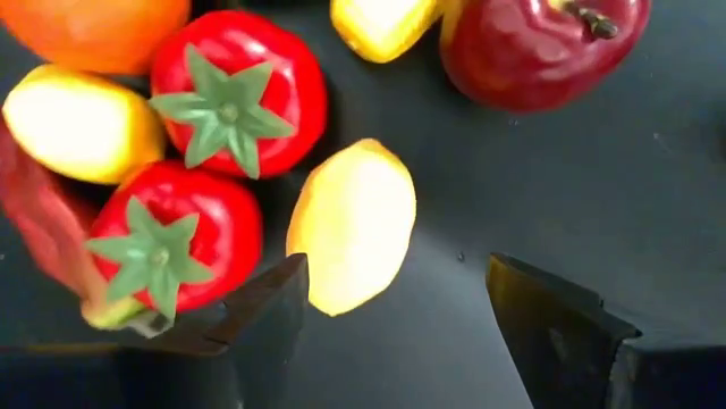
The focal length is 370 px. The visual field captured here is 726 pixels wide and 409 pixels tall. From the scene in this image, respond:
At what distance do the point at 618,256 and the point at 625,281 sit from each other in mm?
17

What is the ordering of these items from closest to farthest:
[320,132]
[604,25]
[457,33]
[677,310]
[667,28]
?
[604,25]
[457,33]
[320,132]
[667,28]
[677,310]

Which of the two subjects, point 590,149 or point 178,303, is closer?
point 178,303

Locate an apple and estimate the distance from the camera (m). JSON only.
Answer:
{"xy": [533, 46], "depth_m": 0.133}

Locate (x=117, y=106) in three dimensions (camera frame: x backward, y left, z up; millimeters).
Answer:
(-164, 113, 45)

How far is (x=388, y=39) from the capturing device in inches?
6.45

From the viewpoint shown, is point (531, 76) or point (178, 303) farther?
point (178, 303)

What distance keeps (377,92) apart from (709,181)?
197 millimetres

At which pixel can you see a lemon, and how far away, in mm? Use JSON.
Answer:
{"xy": [352, 222], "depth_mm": 162}

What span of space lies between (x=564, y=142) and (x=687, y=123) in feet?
0.226

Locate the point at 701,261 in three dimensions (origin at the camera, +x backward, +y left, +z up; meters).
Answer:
(-0.217, -0.200, -0.033)

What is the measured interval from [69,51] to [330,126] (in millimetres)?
118

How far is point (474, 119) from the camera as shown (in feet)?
0.673

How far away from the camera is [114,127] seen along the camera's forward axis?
0.166 meters

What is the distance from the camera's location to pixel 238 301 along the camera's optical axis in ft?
0.244

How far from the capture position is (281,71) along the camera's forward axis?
145 mm

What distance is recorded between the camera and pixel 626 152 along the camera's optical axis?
0.207 metres

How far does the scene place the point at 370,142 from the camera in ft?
0.583

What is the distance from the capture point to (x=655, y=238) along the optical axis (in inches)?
8.46
